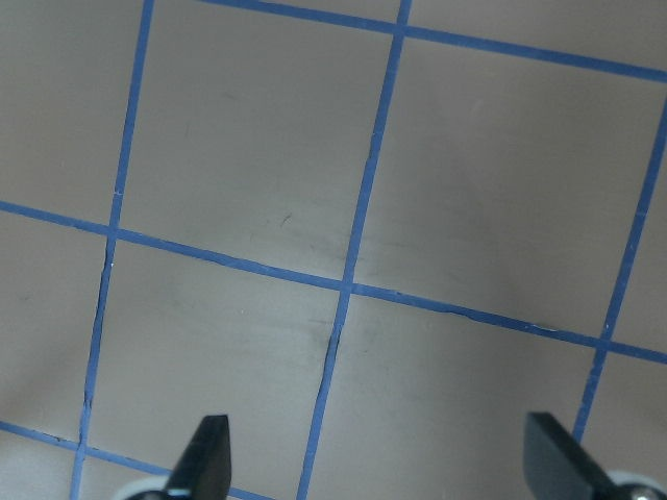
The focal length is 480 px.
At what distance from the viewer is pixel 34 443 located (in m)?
0.522

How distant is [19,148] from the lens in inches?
19.31

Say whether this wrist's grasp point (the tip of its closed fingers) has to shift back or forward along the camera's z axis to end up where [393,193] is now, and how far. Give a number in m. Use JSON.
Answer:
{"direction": "forward", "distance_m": 0.289}

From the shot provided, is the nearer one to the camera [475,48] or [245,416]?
[475,48]

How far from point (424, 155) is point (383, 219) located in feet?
0.228

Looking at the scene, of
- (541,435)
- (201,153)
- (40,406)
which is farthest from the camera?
(40,406)

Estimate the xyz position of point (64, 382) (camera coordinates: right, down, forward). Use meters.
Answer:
(-0.291, 0.142, 0.511)

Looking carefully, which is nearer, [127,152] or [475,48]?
[475,48]

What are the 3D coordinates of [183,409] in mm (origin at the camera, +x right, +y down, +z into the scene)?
(-159, 166, 497)

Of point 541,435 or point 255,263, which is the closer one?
point 541,435

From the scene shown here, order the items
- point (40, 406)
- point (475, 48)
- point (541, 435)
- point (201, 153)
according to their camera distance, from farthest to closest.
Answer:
point (40, 406), point (201, 153), point (475, 48), point (541, 435)

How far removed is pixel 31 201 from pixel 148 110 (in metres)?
0.158

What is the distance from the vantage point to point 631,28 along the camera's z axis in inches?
16.19

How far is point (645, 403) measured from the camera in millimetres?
441

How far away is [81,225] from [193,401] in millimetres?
213

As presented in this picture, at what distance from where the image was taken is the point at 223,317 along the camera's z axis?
1.581 feet

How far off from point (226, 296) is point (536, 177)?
31.3cm

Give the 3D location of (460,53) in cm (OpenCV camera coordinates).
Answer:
(10.9, -17.5, 43.0)

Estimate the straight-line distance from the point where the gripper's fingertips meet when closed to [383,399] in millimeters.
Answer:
324

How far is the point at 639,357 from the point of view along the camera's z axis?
17.23 inches

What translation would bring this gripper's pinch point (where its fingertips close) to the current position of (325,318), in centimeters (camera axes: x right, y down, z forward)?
(-2.4, 0.9, 30.9)

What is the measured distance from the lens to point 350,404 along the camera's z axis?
0.475 m

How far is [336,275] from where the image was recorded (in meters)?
0.464

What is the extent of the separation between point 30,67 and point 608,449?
2.205 feet

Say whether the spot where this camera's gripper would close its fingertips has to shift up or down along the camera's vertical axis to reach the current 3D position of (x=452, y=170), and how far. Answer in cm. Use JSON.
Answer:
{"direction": "up", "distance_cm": 13.1}

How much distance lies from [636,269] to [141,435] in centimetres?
51.2

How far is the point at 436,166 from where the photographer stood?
0.442 meters
